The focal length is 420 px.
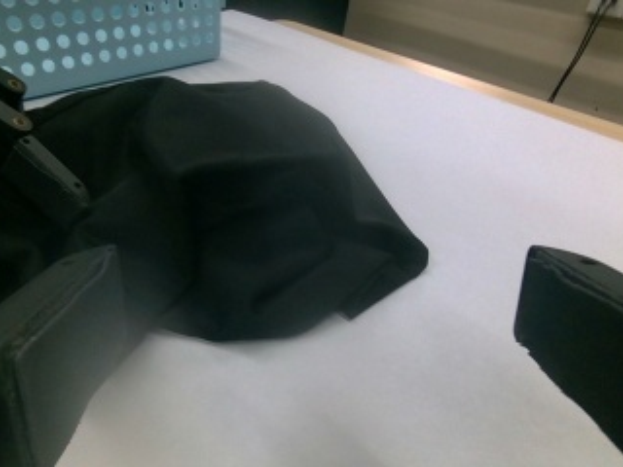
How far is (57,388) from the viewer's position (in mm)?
63

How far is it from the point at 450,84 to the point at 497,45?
3.687 feet

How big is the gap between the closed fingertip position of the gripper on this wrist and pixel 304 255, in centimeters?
7.7

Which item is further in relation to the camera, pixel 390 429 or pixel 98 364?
pixel 390 429

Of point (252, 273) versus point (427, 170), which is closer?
point (252, 273)

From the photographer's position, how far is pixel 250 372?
0.514ft

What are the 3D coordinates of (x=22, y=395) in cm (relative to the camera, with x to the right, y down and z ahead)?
(-4.0, 2.2, 5.5)

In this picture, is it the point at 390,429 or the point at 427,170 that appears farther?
the point at 427,170

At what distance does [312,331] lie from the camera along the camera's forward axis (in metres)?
0.174

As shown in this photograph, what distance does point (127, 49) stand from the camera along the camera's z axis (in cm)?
34.5

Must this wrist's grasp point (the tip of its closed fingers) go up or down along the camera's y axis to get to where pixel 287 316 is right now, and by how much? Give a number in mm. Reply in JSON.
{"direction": "down", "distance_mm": 27}

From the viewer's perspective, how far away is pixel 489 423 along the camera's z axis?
0.151 metres

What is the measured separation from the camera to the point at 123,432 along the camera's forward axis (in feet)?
0.442

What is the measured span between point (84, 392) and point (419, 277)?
0.160 meters

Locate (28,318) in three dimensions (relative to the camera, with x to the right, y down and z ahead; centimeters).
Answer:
(-4.2, 1.3, 6.0)

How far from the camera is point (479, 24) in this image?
1.349 metres

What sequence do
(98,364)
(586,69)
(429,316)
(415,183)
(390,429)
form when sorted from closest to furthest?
(98,364), (390,429), (429,316), (415,183), (586,69)

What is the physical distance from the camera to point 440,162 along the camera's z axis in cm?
29.1

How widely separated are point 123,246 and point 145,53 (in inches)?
10.14

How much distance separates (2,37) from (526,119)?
0.401 m

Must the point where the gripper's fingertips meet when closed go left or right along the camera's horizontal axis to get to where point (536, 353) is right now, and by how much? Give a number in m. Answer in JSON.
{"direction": "right", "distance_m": 0.045}

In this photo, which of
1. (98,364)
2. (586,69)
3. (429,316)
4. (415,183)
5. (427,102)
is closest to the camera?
(98,364)

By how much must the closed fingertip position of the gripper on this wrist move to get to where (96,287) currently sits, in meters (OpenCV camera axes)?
(-0.041, 0.004, -0.037)

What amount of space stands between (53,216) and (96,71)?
0.218 metres

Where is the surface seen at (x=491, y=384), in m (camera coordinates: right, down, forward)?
(0.067, 0.057, 0.163)

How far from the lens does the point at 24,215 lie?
16.8 centimetres

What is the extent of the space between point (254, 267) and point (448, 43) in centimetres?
148.7
